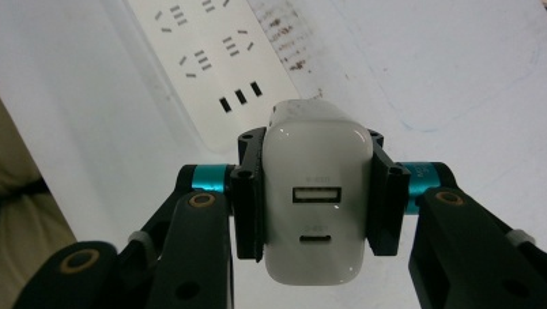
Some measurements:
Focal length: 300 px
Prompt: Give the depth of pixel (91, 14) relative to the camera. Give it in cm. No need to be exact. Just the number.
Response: 26

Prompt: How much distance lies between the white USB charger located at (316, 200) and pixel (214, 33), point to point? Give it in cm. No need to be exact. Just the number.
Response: 20

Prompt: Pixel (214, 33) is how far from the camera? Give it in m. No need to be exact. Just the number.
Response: 0.24

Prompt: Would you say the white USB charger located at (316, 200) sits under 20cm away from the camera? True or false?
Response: True

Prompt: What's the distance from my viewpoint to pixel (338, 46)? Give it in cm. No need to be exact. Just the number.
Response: 28

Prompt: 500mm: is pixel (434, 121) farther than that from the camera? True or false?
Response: False

